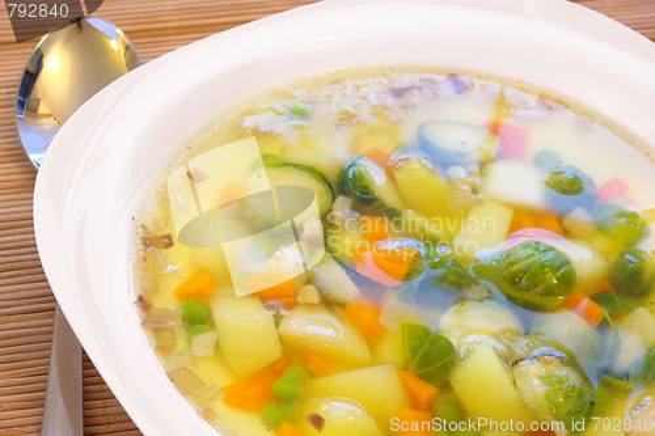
> Of the carrot slice near column 384, row 263 and the spoon bowl near column 68, row 77, which is a longer way from the camera?
spoon bowl
> What's nearer the camera in this picture, pixel column 94, row 38 or the brussels sprout near column 556, row 389?
brussels sprout near column 556, row 389
> Is pixel column 567, row 84 or the diced potato near column 366, row 390 the nearer one?
diced potato near column 366, row 390
> camera to pixel column 106, row 270 distance pls
Measure in mm. Leave out the unit.
190
